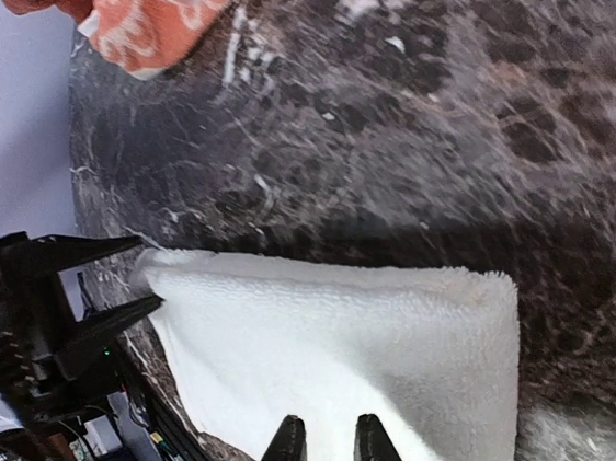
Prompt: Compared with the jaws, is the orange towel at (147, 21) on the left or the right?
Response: left

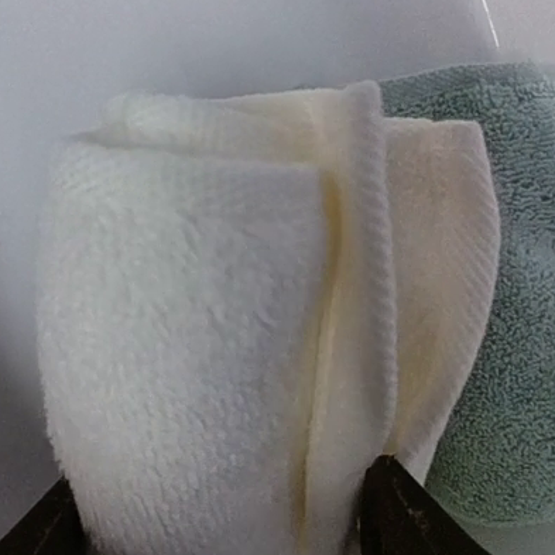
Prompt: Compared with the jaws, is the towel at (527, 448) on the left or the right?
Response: right

